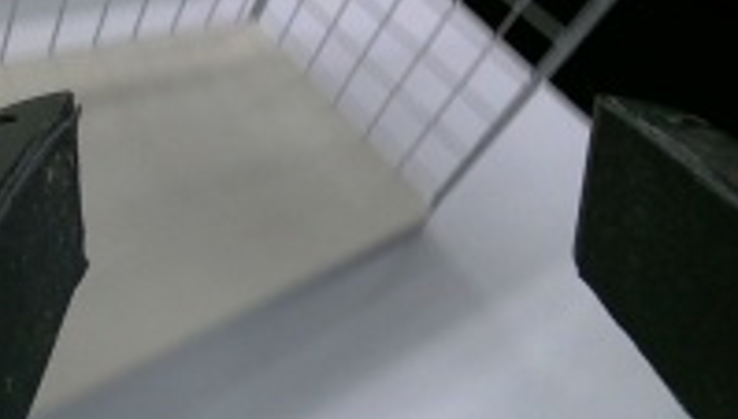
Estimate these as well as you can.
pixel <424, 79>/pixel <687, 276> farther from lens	pixel <424, 79>
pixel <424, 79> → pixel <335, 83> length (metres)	0.075
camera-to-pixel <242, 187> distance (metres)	0.371
